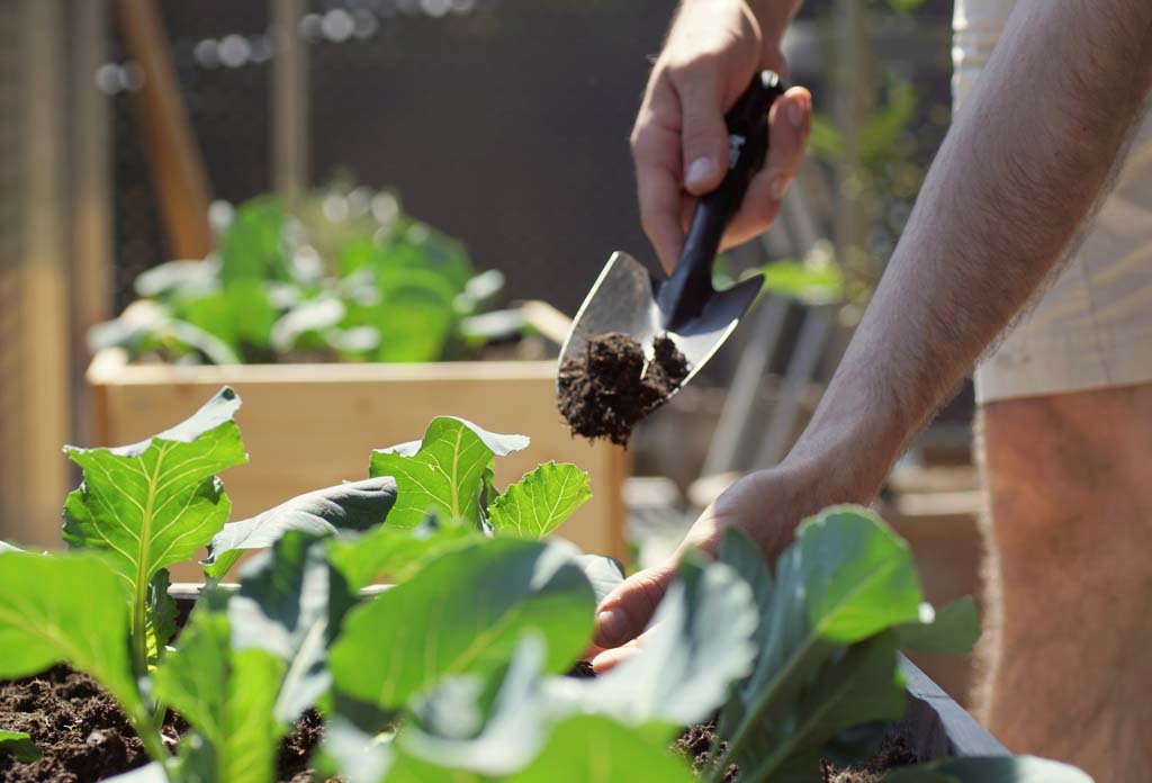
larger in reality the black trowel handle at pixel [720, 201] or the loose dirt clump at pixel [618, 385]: The black trowel handle
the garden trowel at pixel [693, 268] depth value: 4 ft
